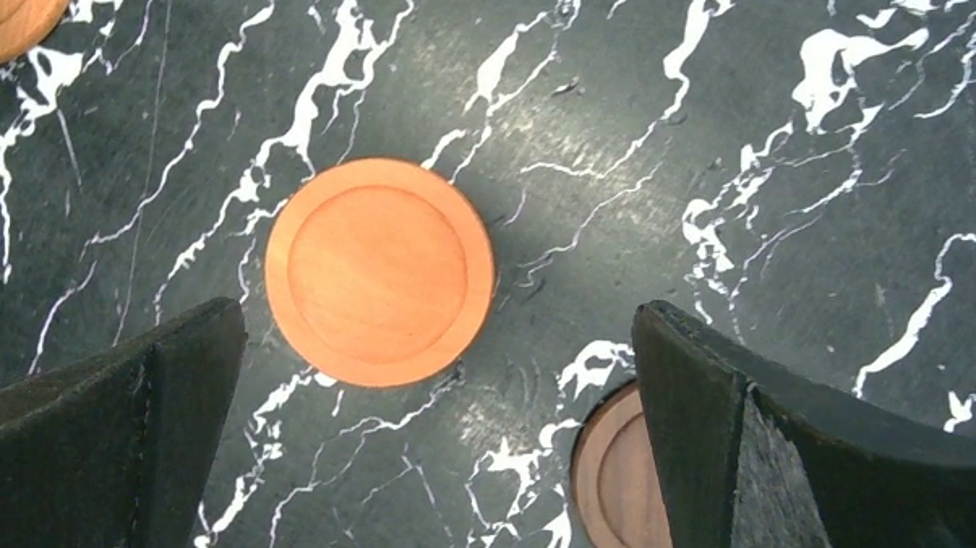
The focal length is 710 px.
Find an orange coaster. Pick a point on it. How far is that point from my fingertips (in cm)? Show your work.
Where the fingertips would meet: pixel (432, 314), depth ≈ 14.9 cm
Orange coaster: pixel (380, 276), depth ≈ 27.6 cm
Ahead = object depth - fingertip depth = 27.6 - 14.9 = 12.7 cm
Right of the fingertips ≈ -2.7 cm
Down from the fingertips ≈ 0.0 cm
Distance = √(ahead² + right² + down²) = √(12.7² + (-2.7)² + 0.0²) = 13.0 cm
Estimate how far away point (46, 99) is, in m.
0.276
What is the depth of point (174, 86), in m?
0.276
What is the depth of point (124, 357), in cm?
10.5
